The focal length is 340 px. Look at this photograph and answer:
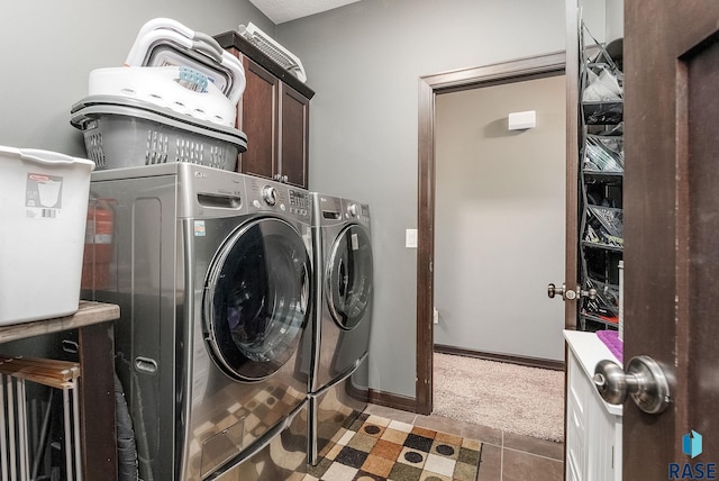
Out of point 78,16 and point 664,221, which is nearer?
point 664,221

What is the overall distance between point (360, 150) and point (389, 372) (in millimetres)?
1546

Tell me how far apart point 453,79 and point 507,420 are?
2.16 m

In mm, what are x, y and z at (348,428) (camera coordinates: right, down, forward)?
(-63, 1113, 1999)

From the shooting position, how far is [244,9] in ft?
7.64

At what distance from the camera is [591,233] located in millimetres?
1385

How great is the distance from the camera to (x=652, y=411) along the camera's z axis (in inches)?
17.3

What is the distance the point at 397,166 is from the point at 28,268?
6.26 ft

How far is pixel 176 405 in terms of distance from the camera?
3.37 feet

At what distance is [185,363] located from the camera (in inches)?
39.8

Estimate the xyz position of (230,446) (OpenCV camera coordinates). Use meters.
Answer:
(-0.45, 0.72, 1.18)

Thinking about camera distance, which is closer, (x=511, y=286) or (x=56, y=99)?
(x=56, y=99)

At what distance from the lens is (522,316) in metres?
2.99

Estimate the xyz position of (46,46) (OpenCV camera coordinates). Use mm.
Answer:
(-1253, -776, 1354)

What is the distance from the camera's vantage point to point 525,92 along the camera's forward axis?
2947 millimetres

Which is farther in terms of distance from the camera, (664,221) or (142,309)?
(142,309)

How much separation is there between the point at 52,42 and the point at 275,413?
1764mm

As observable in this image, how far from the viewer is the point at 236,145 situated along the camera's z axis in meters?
1.51

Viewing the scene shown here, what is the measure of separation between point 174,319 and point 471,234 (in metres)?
2.72

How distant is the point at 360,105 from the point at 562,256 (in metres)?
2.06

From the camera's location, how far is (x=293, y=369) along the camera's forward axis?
1.50 meters

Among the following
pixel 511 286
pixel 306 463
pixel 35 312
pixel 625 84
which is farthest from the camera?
pixel 511 286

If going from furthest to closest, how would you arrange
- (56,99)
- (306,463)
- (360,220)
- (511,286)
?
(511,286)
(360,220)
(306,463)
(56,99)
